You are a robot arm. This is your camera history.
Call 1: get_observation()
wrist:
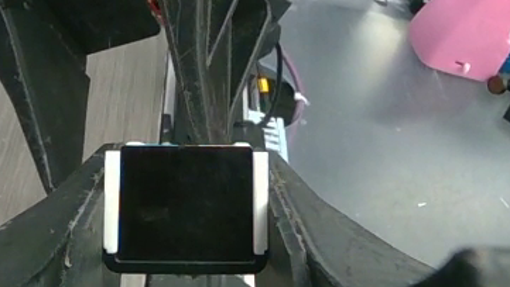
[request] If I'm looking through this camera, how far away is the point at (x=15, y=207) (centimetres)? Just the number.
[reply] 47.4
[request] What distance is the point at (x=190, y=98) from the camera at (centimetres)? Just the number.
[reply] 19.8
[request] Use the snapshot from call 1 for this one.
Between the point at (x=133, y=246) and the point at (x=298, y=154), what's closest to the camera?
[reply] point at (x=133, y=246)
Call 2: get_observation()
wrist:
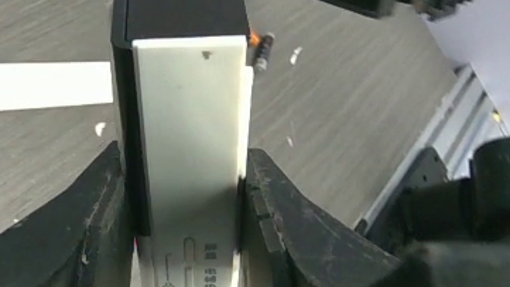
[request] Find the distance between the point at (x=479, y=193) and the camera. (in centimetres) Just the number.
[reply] 52.9
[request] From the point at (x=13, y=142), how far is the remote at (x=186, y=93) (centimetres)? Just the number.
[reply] 27.0
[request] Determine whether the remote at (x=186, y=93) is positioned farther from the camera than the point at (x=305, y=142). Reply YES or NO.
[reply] NO
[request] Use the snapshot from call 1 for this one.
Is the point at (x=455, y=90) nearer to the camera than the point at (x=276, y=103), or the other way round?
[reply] point at (x=276, y=103)
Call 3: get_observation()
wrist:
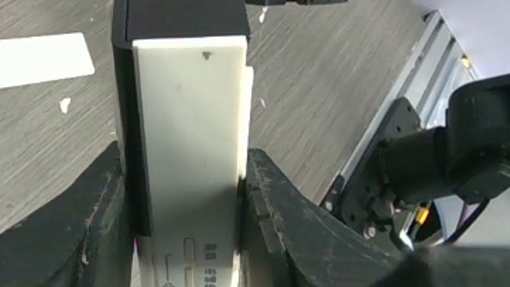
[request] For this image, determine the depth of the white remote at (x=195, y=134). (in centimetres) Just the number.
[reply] 10.8
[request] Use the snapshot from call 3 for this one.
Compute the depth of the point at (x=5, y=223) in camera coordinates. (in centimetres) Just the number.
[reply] 31.9
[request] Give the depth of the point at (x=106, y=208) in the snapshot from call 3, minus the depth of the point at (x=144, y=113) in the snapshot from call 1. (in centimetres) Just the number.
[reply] -48.5
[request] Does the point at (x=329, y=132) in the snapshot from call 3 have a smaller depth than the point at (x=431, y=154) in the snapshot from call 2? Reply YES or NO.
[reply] YES
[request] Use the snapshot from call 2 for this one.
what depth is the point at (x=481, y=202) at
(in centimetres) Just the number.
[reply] 52.4
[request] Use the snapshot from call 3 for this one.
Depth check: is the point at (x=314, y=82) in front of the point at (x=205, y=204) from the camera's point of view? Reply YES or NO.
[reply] NO
